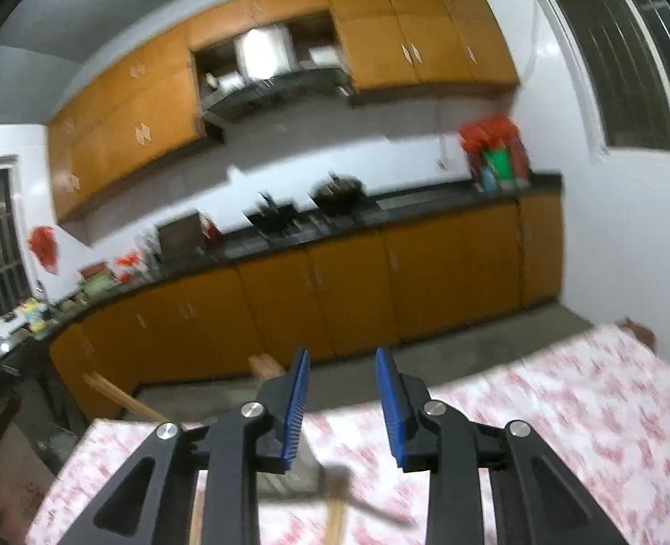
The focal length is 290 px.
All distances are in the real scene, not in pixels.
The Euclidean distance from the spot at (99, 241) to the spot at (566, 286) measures 3.727 m.
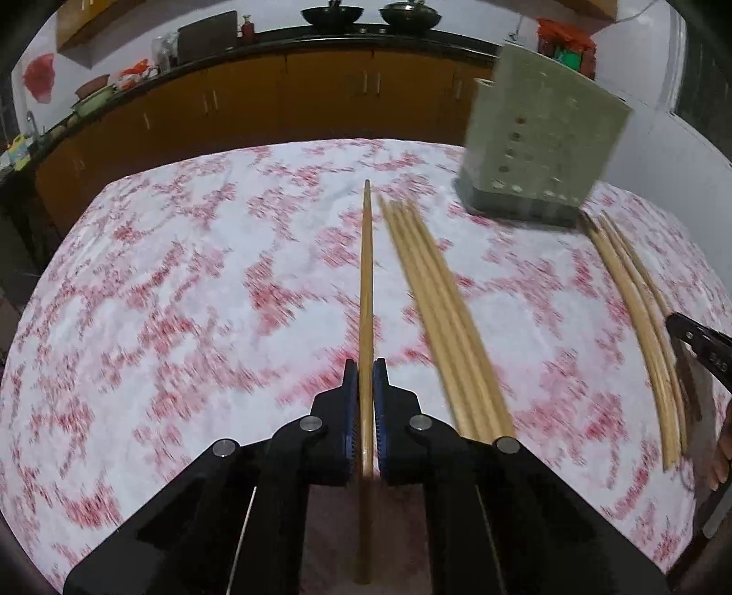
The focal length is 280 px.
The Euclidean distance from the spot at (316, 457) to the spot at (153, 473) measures 0.103 m.
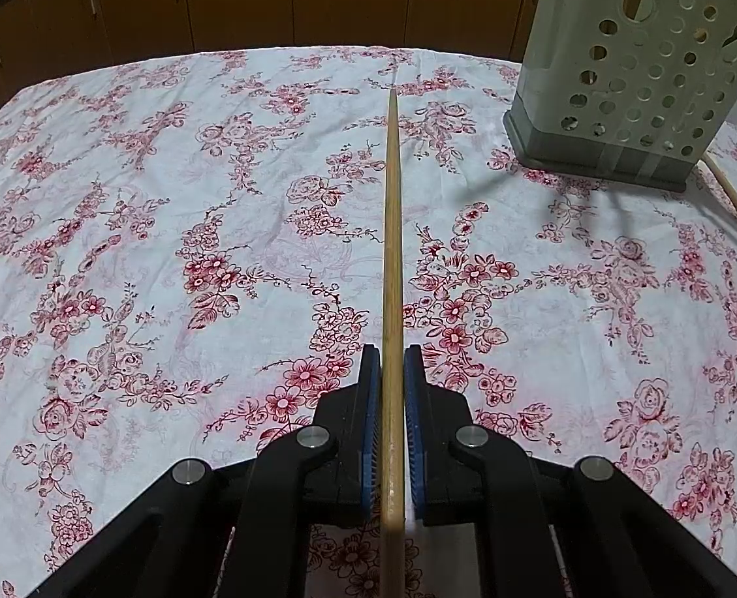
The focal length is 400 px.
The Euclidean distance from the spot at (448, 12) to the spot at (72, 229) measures 1.322 m.
